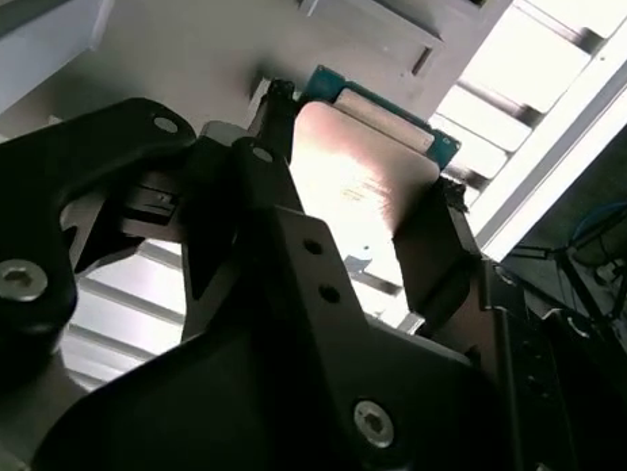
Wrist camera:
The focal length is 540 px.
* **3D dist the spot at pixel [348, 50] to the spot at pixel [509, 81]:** 7.5 cm
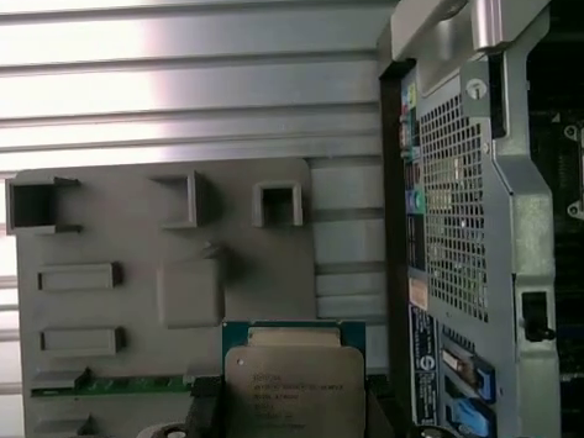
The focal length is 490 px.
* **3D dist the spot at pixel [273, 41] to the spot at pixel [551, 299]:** 25.9 cm
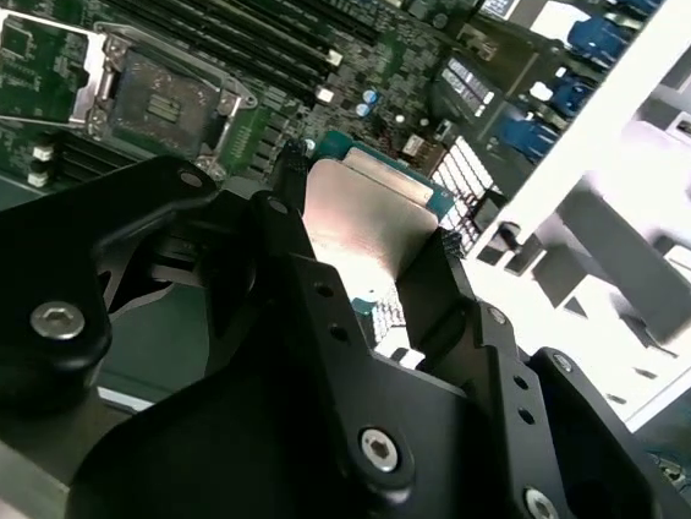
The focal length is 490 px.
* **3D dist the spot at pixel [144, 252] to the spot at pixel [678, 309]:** 26.9 cm
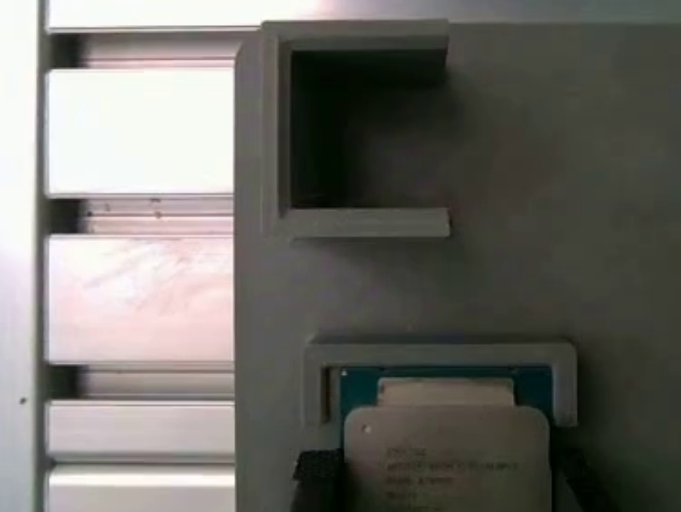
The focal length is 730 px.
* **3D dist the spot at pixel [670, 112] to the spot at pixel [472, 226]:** 5.3 cm
